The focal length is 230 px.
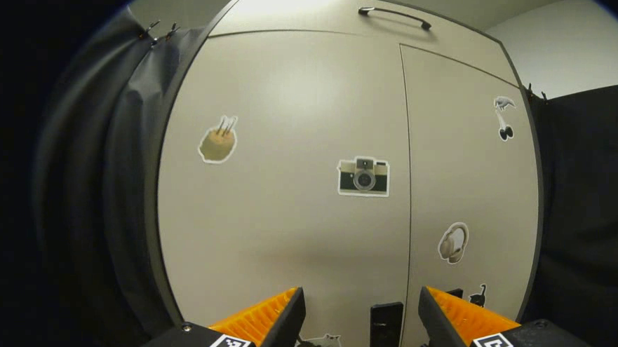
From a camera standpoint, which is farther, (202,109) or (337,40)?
(337,40)

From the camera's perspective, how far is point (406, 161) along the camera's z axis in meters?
0.19

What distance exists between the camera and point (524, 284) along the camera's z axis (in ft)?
0.56

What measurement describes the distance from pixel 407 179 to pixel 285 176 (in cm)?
10.7

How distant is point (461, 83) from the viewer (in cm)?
21.9

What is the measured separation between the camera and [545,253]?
457 millimetres

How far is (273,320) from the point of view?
9.7 cm

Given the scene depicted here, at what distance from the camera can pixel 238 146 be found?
18.5 cm

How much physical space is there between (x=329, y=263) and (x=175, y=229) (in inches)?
5.47

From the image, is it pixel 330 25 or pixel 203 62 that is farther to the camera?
pixel 330 25

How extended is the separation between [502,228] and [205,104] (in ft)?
1.18

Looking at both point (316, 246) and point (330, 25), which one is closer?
point (316, 246)

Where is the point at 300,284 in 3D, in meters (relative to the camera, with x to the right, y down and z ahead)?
(-0.011, 0.102, 0.163)

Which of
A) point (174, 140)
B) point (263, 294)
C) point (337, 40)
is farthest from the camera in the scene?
point (337, 40)

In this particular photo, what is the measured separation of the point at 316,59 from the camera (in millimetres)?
209

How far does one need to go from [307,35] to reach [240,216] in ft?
0.76

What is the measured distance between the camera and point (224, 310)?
155mm

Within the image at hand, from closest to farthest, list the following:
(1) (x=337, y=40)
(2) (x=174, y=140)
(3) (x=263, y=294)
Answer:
(3) (x=263, y=294) → (2) (x=174, y=140) → (1) (x=337, y=40)

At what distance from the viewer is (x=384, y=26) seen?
0.24 m

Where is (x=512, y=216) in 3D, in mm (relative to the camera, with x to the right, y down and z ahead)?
(248, 56, 187)

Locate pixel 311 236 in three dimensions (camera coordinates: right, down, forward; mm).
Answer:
(0, 57, 172)

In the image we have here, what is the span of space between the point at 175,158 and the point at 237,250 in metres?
0.11

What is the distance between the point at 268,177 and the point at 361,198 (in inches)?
3.11
